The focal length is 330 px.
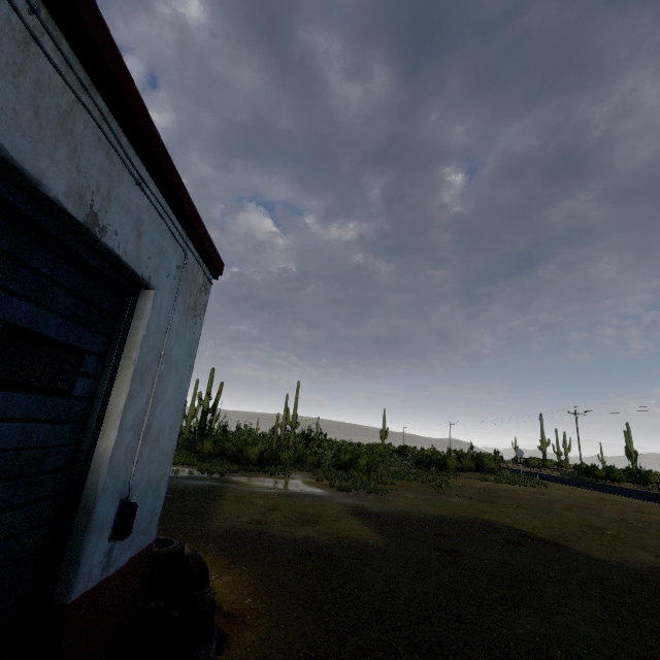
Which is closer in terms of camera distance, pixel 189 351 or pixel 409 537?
pixel 189 351

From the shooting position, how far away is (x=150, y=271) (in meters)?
2.87

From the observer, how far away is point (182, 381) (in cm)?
385

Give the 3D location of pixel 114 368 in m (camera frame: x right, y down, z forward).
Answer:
(-1.76, 0.32, 2.71)

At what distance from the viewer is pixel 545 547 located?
915 cm

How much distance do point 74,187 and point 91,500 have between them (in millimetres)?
2201

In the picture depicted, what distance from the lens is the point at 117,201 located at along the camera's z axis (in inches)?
91.4

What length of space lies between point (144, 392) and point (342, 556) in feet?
19.3

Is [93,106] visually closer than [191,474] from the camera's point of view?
Yes

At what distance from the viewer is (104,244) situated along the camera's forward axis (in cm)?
224

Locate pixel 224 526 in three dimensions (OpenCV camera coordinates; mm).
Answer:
(-2623, 4874, 8188)

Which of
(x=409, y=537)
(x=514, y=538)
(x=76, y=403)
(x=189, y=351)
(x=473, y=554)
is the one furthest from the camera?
(x=514, y=538)

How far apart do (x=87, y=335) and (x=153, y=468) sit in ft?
5.46

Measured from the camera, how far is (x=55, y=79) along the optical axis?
1716 mm

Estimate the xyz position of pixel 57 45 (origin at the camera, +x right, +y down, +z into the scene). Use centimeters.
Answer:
(-140, -145, 169)

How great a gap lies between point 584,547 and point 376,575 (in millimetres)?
7487

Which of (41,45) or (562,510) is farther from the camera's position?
(562,510)

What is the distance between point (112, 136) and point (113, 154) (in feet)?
0.35

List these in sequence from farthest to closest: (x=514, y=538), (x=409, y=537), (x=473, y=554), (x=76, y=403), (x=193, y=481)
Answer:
(x=193, y=481) > (x=514, y=538) > (x=409, y=537) > (x=473, y=554) > (x=76, y=403)

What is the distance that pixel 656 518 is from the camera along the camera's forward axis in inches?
595

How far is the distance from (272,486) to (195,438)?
1601 centimetres

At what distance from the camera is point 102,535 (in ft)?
8.55

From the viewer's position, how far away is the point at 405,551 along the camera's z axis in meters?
7.52
